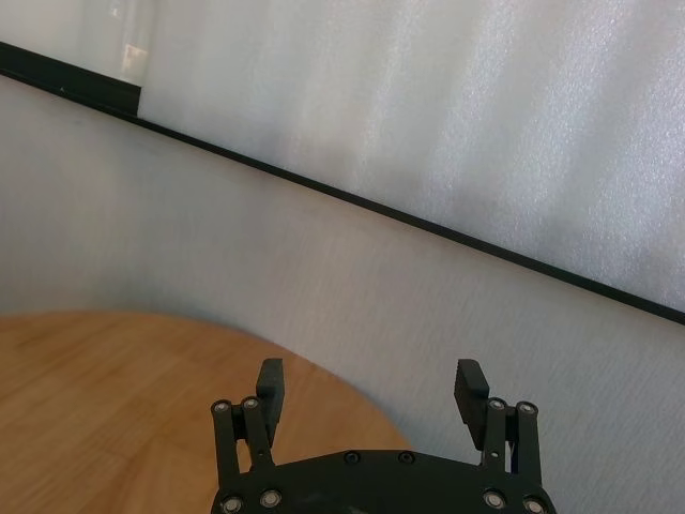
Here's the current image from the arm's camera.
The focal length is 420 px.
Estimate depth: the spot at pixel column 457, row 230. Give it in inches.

19.1

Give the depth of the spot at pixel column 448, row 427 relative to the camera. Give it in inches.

21.2

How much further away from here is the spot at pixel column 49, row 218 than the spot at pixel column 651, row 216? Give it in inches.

15.0

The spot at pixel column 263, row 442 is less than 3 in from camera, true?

No.

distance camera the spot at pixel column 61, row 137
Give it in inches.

29.0

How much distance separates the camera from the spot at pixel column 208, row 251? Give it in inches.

25.8

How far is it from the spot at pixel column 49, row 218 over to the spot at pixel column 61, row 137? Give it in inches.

6.2

